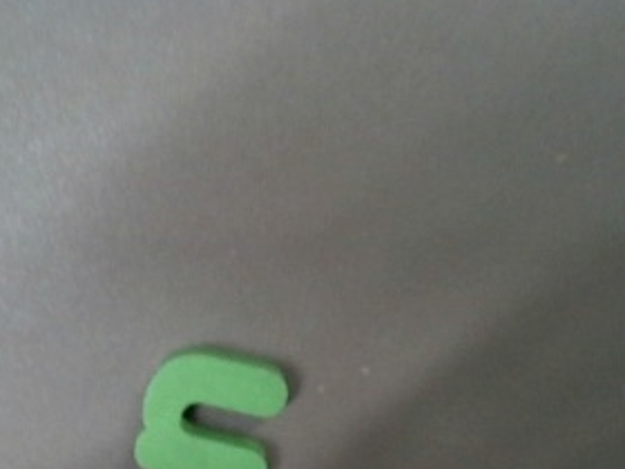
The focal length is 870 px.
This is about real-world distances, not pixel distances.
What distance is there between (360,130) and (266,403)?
0.05m

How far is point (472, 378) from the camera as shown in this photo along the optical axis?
160 mm

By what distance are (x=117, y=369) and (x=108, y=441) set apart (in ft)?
0.04

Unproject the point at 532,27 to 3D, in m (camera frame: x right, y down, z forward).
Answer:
(0.036, -0.034, 0.160)

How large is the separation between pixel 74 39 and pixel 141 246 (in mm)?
38

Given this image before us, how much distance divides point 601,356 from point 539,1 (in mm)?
62

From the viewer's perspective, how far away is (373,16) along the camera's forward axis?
6.23 inches

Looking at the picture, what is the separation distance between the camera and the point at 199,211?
0.513 ft

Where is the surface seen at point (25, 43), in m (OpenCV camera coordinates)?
(-0.051, -0.034, 0.153)

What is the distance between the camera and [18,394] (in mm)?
154

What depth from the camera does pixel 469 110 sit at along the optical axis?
16.0cm

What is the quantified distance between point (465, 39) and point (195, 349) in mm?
71

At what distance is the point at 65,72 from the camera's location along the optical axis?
0.15 meters

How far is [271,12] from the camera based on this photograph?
0.515ft

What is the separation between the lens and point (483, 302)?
16.0 centimetres

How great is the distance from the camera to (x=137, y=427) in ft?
0.51

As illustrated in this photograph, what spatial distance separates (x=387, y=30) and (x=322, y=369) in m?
0.06

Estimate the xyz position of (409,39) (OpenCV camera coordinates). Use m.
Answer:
(0.016, -0.033, 0.159)
